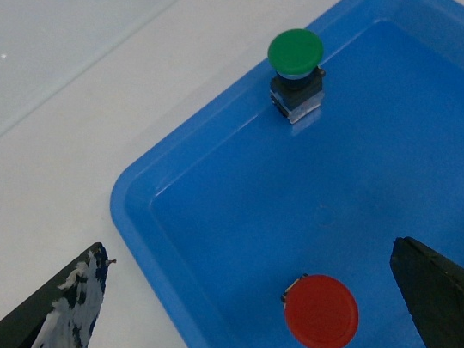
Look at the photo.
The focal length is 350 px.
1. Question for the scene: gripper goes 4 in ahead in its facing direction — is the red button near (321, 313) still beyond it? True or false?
False.
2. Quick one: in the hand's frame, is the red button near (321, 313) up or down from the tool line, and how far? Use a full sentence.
In the gripper's own frame, the vertical correction needed to align with the red button near (321, 313) is 3.3 in down.
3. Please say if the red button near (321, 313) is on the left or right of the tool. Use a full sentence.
With the gripper as reference, the red button near (321, 313) sits to the right.
